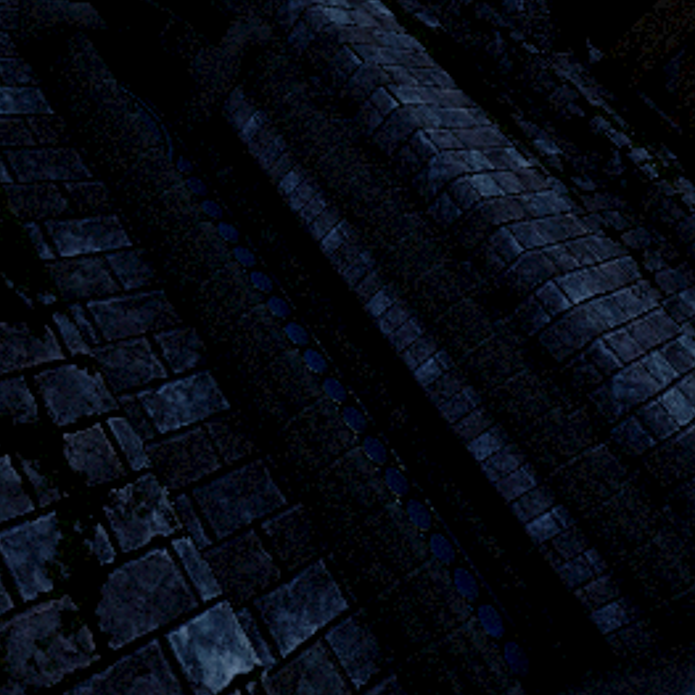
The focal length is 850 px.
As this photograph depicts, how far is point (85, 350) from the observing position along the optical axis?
245 centimetres

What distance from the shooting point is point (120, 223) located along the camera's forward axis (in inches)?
129

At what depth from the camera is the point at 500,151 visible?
5427mm

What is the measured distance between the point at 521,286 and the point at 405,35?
216 cm

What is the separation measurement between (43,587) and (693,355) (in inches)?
164

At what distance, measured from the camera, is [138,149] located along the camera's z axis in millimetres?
3227

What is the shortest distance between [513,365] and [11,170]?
230 centimetres

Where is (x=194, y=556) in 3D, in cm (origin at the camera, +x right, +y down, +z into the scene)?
(-41, 53, 229)

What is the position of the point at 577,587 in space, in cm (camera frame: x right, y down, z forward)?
(91, 94, 391)

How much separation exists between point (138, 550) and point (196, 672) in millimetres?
306

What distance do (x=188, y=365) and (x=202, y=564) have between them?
36.4 inches

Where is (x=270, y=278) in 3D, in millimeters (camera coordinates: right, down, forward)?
(-418, -380, 4437)

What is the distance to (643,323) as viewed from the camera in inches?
198

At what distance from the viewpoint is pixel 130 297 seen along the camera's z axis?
3.08m

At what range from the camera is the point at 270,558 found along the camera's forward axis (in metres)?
2.82

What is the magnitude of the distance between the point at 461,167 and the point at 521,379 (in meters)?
1.51

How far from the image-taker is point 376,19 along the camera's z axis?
5.64 meters

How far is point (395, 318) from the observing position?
163 inches
